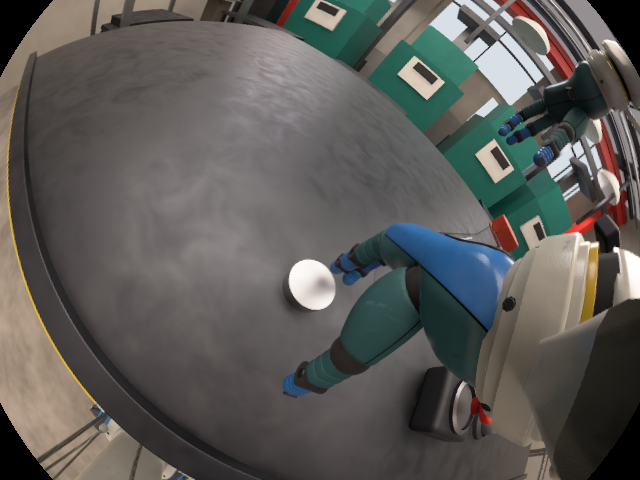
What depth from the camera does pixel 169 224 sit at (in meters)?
0.175

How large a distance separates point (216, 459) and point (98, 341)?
13.0 centimetres

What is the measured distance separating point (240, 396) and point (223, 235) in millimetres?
152

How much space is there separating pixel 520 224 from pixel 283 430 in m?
3.965

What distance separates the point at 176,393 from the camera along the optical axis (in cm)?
11.4

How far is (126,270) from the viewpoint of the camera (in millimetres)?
134

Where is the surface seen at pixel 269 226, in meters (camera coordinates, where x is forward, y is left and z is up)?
(0.236, 0.056, 0.015)

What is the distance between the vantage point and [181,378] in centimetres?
12.3

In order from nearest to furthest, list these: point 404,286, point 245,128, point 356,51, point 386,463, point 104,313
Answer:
point 404,286 < point 104,313 < point 386,463 < point 245,128 < point 356,51

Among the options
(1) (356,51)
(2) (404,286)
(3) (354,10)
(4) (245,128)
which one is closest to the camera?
(2) (404,286)

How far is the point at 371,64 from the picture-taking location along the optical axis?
3356 mm

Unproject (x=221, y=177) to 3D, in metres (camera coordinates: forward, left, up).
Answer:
(0.231, 0.117, 0.074)

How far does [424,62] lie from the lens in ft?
6.621

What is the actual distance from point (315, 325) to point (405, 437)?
20.9cm

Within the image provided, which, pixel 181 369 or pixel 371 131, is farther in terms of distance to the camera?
pixel 371 131

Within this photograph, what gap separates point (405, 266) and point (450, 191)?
0.814 metres

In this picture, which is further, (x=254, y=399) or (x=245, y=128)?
(x=245, y=128)

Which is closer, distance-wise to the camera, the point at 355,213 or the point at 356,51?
the point at 355,213

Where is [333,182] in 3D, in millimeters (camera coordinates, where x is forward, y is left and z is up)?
(335, -21, 91)

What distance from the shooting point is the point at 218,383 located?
0.137 meters

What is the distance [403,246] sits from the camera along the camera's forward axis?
3.91 inches

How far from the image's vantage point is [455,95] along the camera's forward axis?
2103 millimetres

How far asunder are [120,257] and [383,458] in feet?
1.168
